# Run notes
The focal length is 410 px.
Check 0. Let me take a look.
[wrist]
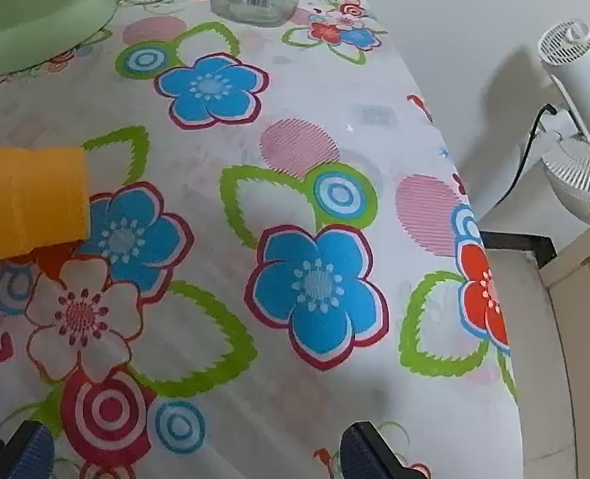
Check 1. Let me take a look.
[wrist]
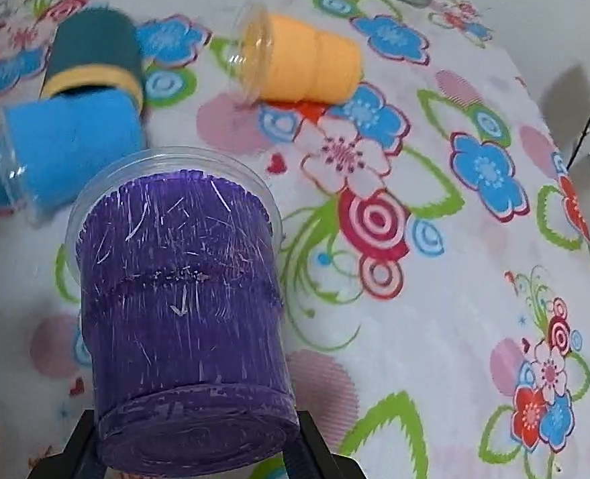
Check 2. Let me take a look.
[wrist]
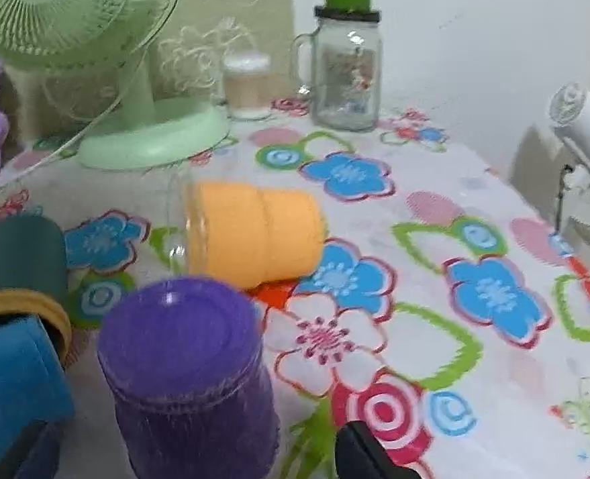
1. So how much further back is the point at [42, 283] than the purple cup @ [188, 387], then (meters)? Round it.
by 0.08 m
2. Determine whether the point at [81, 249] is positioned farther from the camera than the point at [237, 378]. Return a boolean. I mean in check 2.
true
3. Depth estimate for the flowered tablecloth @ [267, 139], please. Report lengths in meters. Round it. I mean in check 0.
Roughly 0.28 m from the viewpoint.
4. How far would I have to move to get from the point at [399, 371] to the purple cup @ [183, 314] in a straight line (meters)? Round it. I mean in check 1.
approx 0.17 m
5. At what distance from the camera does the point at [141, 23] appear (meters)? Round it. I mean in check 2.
Looks like 0.29 m.
